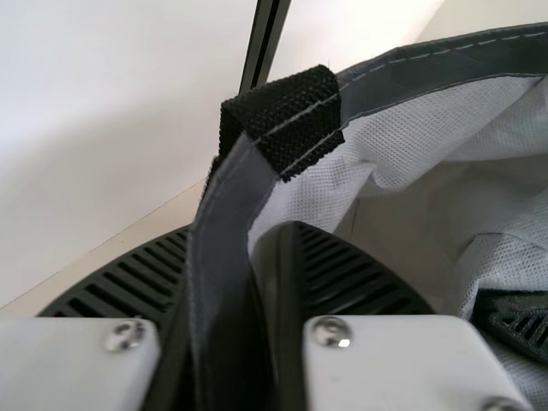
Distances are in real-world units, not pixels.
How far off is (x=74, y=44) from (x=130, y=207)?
0.705 feet

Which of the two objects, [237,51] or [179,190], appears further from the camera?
[179,190]

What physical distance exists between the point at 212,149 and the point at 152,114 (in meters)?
0.134

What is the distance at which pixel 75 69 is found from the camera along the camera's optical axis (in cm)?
19.2

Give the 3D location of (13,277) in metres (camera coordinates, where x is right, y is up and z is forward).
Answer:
(-0.242, -0.072, 0.308)

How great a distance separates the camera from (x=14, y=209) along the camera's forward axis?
244 millimetres

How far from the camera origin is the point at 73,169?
0.845 ft

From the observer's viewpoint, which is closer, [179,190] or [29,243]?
[29,243]

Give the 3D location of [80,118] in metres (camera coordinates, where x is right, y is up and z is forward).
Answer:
(-0.130, 0.055, 0.223)

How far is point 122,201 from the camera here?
0.347 metres

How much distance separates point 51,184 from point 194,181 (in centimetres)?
19.7

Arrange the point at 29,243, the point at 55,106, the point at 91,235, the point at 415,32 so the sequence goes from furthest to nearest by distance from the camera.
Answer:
the point at 415,32, the point at 91,235, the point at 29,243, the point at 55,106

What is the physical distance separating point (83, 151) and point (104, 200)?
8.3cm

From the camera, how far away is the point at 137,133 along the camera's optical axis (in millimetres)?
279

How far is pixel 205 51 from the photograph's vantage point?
0.260m

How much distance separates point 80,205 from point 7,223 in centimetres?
5.8

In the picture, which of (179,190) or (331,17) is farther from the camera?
(179,190)

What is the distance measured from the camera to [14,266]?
0.297 meters

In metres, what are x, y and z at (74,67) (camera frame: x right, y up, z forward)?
(-0.115, 0.076, 0.190)

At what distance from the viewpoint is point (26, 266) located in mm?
310

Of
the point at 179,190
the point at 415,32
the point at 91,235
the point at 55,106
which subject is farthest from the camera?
the point at 415,32

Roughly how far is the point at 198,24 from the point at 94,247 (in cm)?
27.2

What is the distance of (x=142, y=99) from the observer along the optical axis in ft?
0.826
